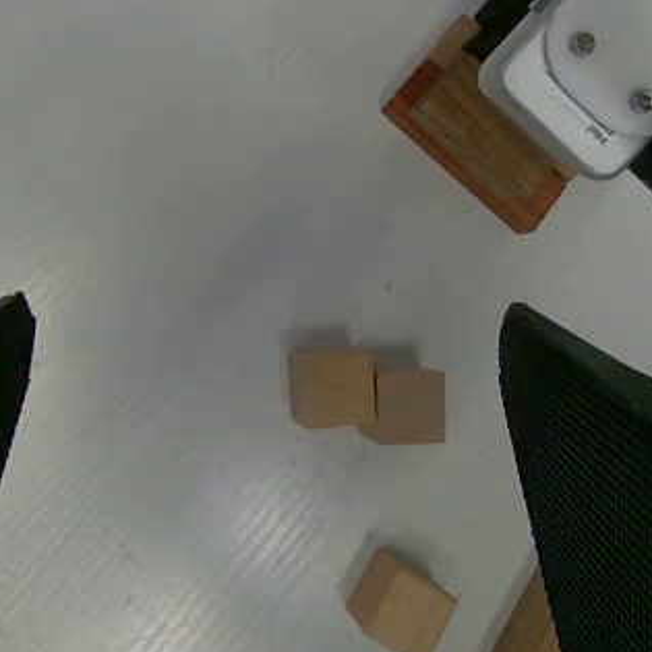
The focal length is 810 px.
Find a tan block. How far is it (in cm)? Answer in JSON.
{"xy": [400, 605], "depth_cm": 32.5}
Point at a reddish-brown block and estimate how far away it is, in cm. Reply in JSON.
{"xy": [330, 379], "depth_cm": 32.9}
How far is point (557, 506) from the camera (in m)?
0.115
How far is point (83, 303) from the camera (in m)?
0.341
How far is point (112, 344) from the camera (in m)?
0.342
